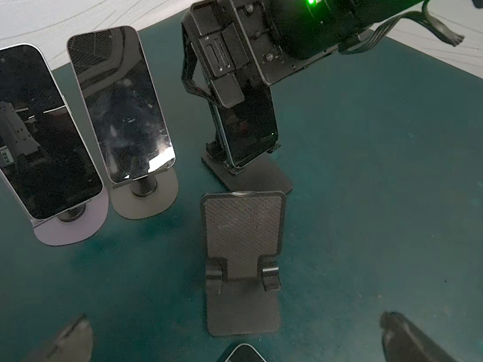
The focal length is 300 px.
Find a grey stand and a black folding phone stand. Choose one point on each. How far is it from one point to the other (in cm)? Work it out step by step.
Grey stand: at (141, 198), depth ~ 36.7 cm
Black folding phone stand: at (242, 216), depth ~ 24.0 cm
Offset across the image ~ 12.1 cm
Depth offset = 36.7 - 24.0 = 12.7 cm
Total distance = sqrt(offset across the image**2 + depth offset**2) = sqrt(12.1**2 + 12.7**2) = 17.5 cm
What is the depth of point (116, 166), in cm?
30.5
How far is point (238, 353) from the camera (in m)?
0.27
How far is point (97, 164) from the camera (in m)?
0.32
